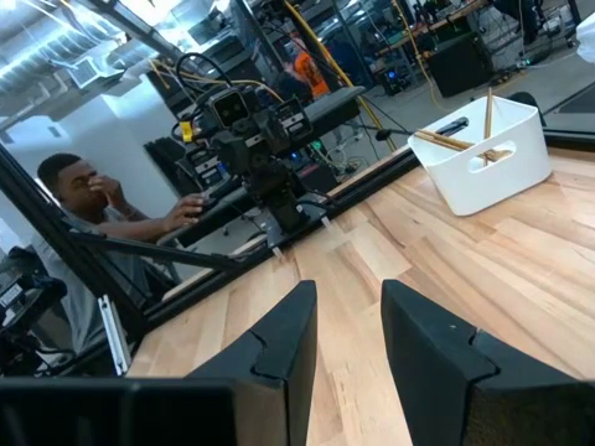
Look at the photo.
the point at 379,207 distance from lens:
678 millimeters
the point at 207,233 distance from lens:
1237 millimeters
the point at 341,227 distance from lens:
698 millimeters
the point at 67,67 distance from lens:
4499 millimeters
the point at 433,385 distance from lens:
73 millimeters
